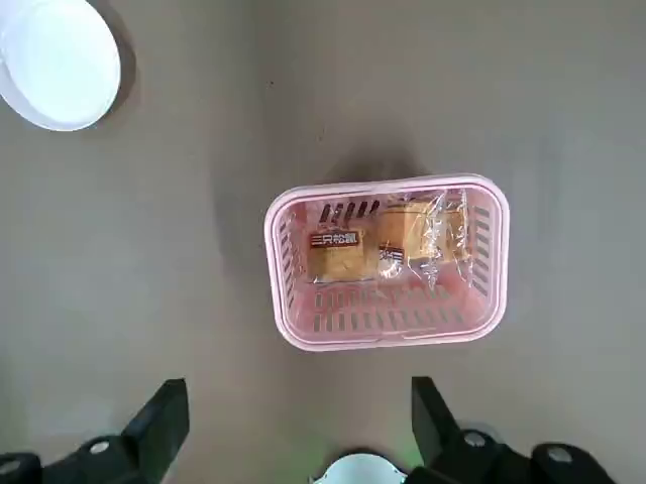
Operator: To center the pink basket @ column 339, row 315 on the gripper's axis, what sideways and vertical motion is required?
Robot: Move 2.8 centimeters right and 8.5 centimeters down.
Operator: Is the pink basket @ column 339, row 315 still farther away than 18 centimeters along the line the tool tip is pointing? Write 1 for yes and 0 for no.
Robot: 1
